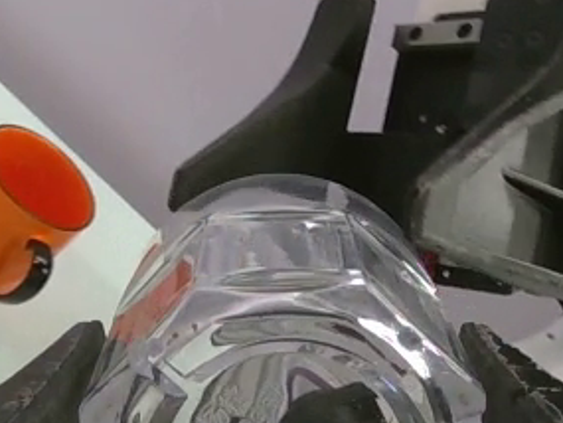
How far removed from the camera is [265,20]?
2.396ft

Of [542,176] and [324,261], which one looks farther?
[542,176]

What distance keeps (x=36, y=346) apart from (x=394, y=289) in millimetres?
459

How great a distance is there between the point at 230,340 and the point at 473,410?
0.04 metres

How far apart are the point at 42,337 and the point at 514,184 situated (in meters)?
0.43

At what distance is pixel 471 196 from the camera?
17.8 centimetres

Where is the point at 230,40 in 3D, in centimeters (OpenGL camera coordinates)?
(-4.8, 16.1, -74.0)

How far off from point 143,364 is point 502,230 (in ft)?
0.36

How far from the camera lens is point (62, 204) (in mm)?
534

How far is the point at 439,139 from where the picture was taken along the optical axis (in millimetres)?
251

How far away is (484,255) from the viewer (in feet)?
0.60

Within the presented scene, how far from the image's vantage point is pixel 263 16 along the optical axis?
730mm

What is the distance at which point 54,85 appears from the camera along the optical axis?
0.77m

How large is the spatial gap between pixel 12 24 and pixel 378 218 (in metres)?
0.67

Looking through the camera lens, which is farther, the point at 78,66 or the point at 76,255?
the point at 78,66

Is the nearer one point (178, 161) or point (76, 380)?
point (76, 380)

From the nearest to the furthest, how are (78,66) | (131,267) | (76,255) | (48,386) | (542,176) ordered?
(48,386) < (542,176) < (76,255) < (131,267) < (78,66)

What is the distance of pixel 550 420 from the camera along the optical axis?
0.09 meters

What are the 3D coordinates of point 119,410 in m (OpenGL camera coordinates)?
(-0.024, -0.030, -0.115)

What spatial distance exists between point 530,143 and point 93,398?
134 mm

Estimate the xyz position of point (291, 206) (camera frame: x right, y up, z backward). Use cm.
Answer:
(0.2, 0.1, -15.0)

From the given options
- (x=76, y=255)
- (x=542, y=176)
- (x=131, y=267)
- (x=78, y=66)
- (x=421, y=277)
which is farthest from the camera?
(x=78, y=66)

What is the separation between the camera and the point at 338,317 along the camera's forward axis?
0.11 m
